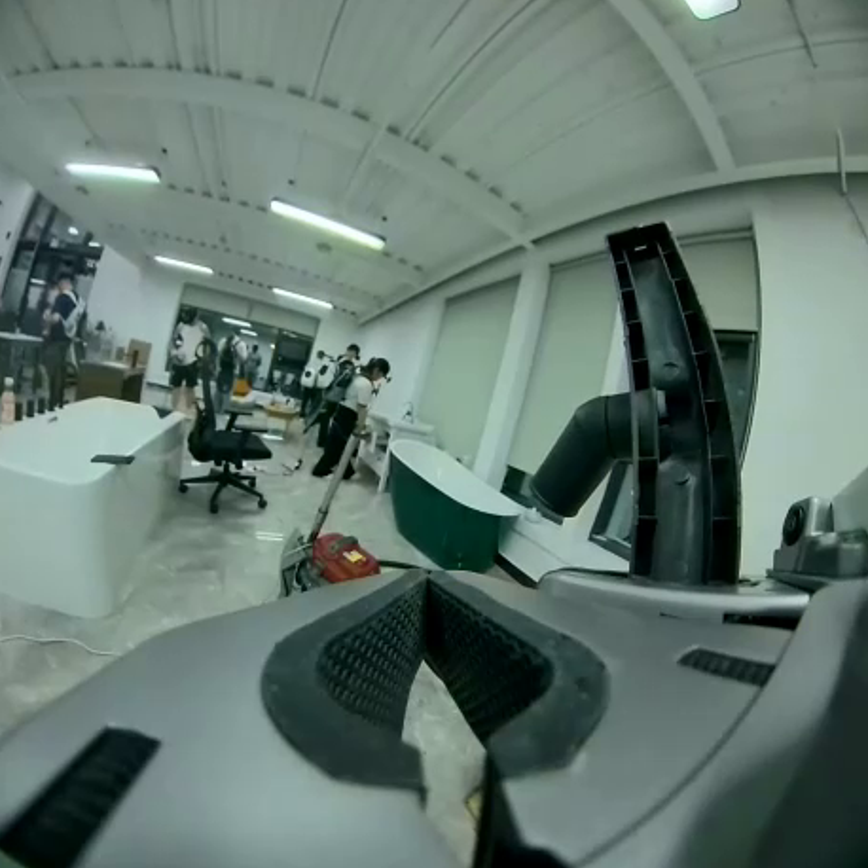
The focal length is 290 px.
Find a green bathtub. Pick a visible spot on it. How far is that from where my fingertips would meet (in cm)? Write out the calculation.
Where the fingertips would meet: pixel (443, 558), depth ≈ 11.0 cm
Green bathtub: pixel (446, 510), depth ≈ 178.4 cm
Forward = object depth - fingertip depth = 178.4 - 11.0 = 167.4 cm
Right of the fingertips ≈ 13.7 cm
Down from the fingertips ≈ 48.3 cm
Total distance = √(forward² + right² + down²) = √(167.4² + 13.7² + 48.3²) = 174.8 cm
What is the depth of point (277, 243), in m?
3.498
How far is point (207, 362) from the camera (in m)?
1.587
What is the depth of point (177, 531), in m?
1.297
